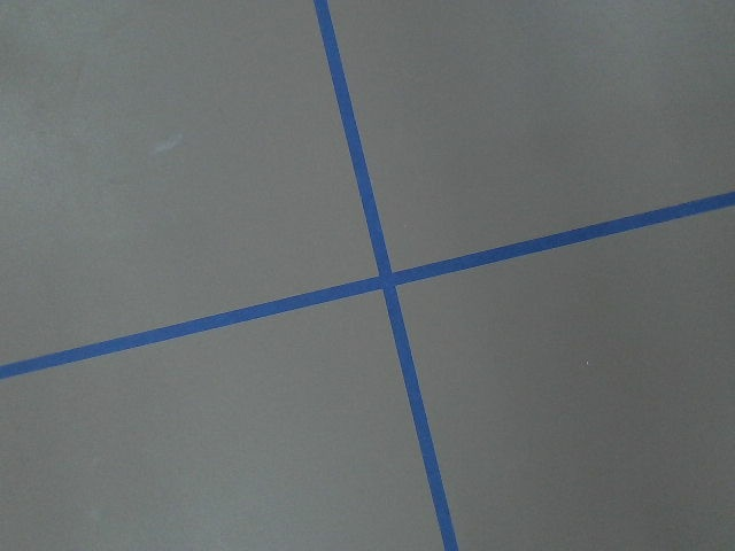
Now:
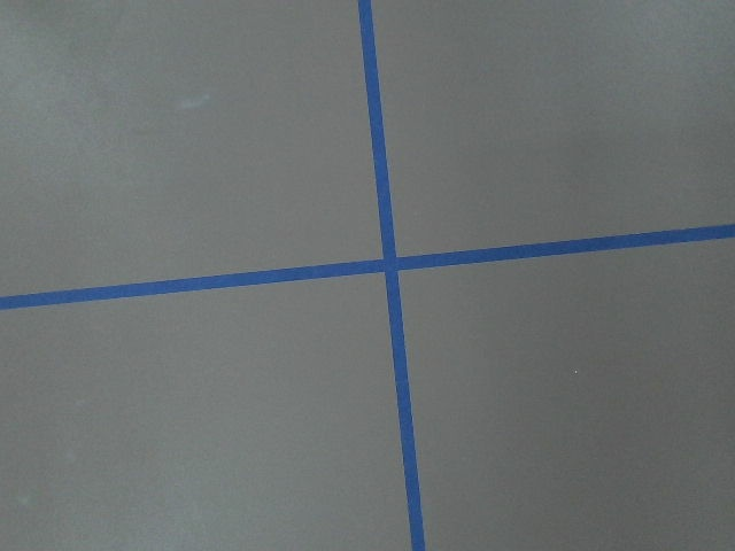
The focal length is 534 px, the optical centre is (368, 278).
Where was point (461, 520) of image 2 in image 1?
[492, 526]
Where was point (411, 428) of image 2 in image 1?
[430, 441]
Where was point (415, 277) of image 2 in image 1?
[413, 290]
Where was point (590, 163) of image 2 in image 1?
[574, 151]
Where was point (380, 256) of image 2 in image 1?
[376, 274]
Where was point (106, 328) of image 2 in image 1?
[111, 383]
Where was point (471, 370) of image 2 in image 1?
[482, 375]
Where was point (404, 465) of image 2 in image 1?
[428, 479]
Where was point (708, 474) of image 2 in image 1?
[733, 447]
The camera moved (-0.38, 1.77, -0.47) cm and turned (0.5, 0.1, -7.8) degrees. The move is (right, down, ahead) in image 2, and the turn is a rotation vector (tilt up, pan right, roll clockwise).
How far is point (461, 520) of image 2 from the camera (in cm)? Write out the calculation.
Same point in image 1: (492, 526)
Lens distortion: small
With the camera's turn undone = (492, 526) rotated by (-0.5, -0.1, 7.8) degrees = (456, 546)
Shift in y = 546 - 520 = 26 px
Pixels from centre = 546 - 278 = 268 px
Depth = (focal length * move down - pixels from centre * move ahead) / shift = (534 * 1.77 - 268 * (-0.47)) / 26 = (945.18 - (-125.96)) / 26 = 1071.14 / 26 = 41.2 cm
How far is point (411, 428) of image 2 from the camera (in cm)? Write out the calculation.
Same point in image 1: (430, 441)
Lens distortion: small
With the camera's turn undone = (430, 441) rotated by (-0.5, -0.1, 7.8) degrees = (406, 453)
Shift in y = 453 - 428 = 25 px
Pixels from centre = 453 - 278 = 175 px
Depth = (focal length * move down - pixels from centre * move ahead) / shift = (534 * 1.77 - 175 * (-0.47)) / 25 = (945.18 - (-82.25)) / 25 = 1027.43 / 25 = 41.1 cm
